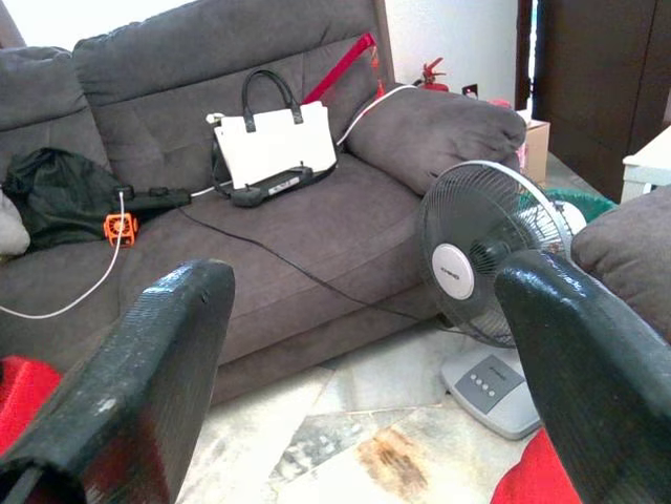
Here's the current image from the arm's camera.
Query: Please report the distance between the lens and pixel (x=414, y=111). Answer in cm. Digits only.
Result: 104.9
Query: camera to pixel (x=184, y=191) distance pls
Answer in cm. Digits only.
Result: 115.3
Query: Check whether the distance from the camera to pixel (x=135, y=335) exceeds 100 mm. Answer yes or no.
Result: No
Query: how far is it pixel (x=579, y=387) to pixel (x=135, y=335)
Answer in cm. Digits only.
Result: 7.2
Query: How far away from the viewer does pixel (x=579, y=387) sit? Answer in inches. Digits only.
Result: 2.8
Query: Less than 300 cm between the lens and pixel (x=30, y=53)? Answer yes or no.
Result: Yes
